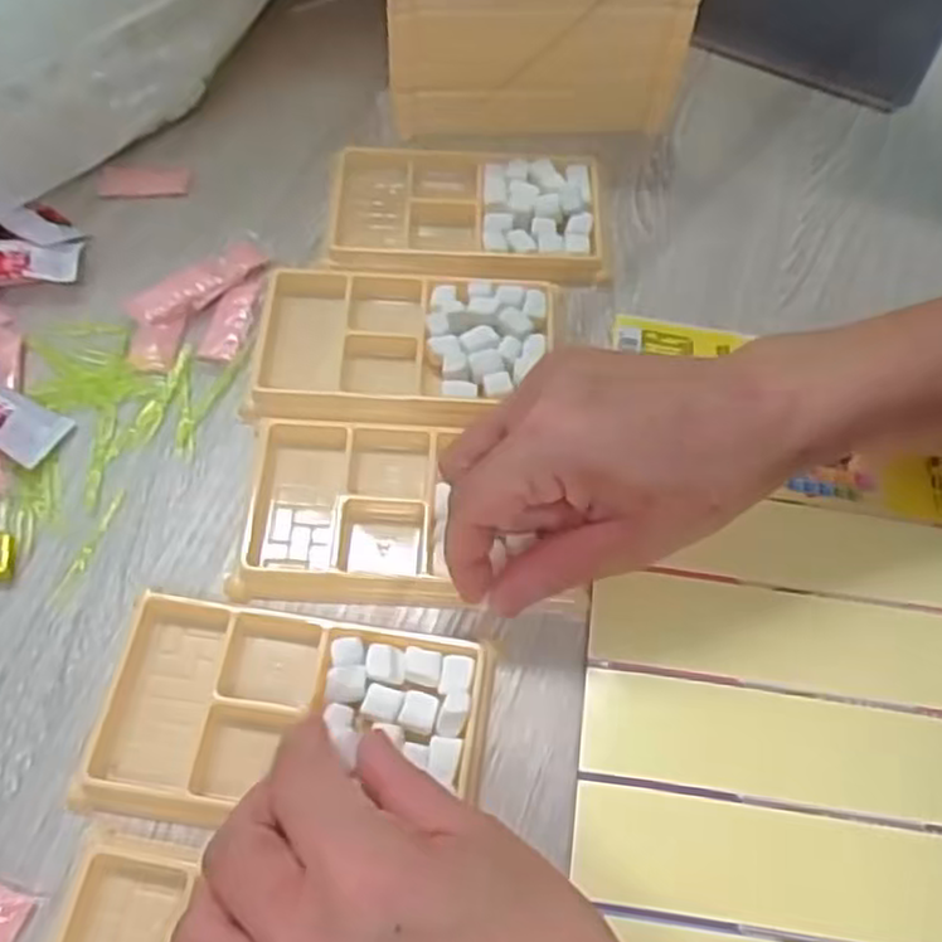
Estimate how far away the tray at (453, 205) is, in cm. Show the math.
Opposite edges: (330, 205), (606, 224)
Actual span ≈ 13.1 cm
Span in the image = √((606 - 330)² + (224 - 205)²) = 277 px
Focal length ≈ 900 px
Depth = focal length · actual span / span in the image = 900 · 13.1 / 277 = 42.6 cm
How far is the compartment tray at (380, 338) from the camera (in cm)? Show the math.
Opposite edges: (249, 390), (495, 400)
Actual span ≈ 10.8 cm
Span in the image = √((495 - 249)² + (400 - 390)²) = 246 px
Depth = focal length · actual span / span in the image = 900 · 10.8 / 246 = 39.5 cm
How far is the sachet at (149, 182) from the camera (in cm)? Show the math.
Opposite edges: (97, 182), (190, 182)
Actual span ≈ 4.5 cm
Span in the image = 190 - 97 = 93 px
Depth = focal length · actual span / span in the image = 900 · 4.5 / 93 = 43.5 cm
